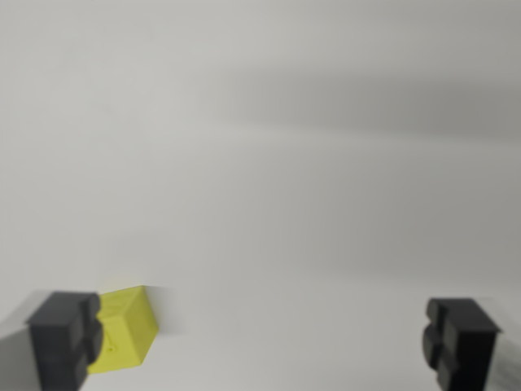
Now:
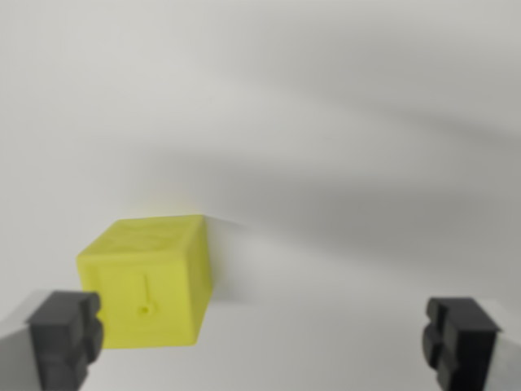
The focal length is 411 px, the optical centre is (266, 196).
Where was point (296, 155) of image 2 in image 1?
[189, 243]
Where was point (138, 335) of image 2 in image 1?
[110, 363]
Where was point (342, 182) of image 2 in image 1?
[219, 253]
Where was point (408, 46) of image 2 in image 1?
[235, 175]
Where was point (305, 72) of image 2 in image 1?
[181, 198]
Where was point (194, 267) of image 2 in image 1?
[135, 320]
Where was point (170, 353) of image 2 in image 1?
[143, 369]
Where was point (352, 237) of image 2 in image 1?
[234, 284]
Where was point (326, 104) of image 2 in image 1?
[198, 213]
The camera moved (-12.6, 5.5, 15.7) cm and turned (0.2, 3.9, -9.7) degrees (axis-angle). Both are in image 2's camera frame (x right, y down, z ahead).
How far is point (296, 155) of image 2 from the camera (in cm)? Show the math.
Same point in image 1: (189, 243)
Lens distortion: small
Corrected for the turn = (189, 243) rotated by (-0.2, -3.9, 9.7) degrees = (153, 229)
Parallax in x = 153 − 296 = -143 px
Pixels from centre = 153 − 266 = -113 px
Depth = (focal length × move right − pixels from centre × move ahead) ÷ parallax = (411 × (-12.6) − (-113) × 15.7) ÷ (-143) = (-5178.6 − (-1774.1)) ÷ (-143) = -3404.5 ÷ (-143) = 23.8 cm
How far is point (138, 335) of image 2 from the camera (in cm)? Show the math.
Same point in image 1: (110, 363)
Lens distortion: small
Corrected for the turn = (110, 363) rotated by (-0.2, -3.9, 9.7) degrees = (50, 338)
Parallax in x = 50 − 138 = -88 px
Pixels from centre = 50 − 266 = -216 px
Depth = (focal length × move right − pixels from centre × move ahead) ÷ parallax = (411 × (-12.6) − (-216) × 15.7) ÷ (-88) = (-5178.6 − (-3391.2)) ÷ (-88) = -1787.4 ÷ (-88) = 20.3 cm
